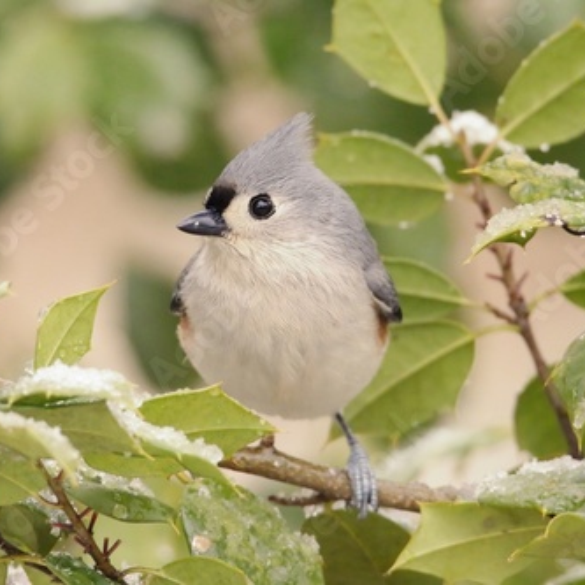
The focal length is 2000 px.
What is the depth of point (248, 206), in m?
0.695
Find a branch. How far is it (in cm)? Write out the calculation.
Location: (331, 480)
Edges: (222, 461), (466, 498)
Span in the image = sqrt((466 - 222)^2 + (498 - 461)^2) = 247 px
Physical span: about 7.1 cm
Depth = focal length * physical span / span in the image = 2000 * 7.1 / 247 = 57.5 cm
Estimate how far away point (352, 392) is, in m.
0.676
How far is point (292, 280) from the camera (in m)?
0.682
